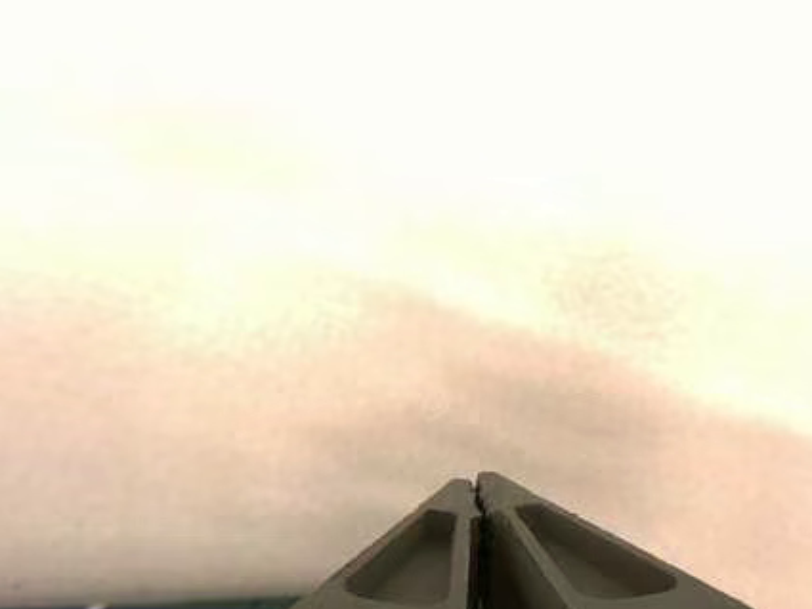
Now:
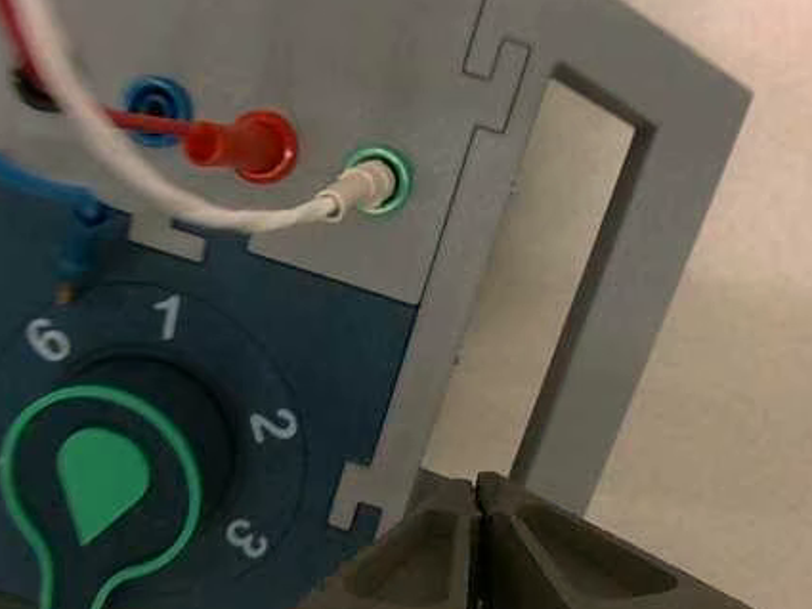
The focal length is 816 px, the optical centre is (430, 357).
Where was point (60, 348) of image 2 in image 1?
out of view
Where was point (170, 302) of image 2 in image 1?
out of view
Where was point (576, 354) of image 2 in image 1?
out of view
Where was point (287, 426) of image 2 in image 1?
out of view
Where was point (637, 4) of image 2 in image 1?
out of view
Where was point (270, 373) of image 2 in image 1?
out of view
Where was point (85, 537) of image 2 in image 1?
out of view
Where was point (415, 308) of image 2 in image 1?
out of view
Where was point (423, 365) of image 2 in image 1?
out of view
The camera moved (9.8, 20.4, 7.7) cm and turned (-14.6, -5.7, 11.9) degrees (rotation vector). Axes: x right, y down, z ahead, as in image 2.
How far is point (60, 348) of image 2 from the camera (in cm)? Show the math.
In image 1: out of view, so can't triangulate
Depth ≈ 17.3 cm
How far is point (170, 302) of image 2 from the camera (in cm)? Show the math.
In image 1: out of view, so can't triangulate
Depth ≈ 17.2 cm
